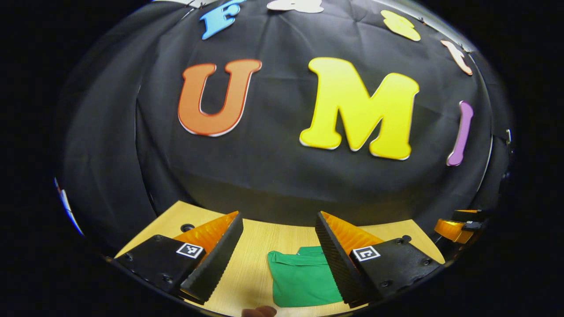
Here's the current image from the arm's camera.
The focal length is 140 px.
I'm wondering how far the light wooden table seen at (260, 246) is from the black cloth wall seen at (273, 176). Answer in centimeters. 24.9
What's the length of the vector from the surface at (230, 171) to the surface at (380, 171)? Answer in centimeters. 41.2
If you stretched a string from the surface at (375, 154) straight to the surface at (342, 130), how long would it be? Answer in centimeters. 12.4
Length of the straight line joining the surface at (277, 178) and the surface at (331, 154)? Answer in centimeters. 14.5
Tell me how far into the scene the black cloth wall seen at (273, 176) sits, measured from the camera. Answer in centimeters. 33.9
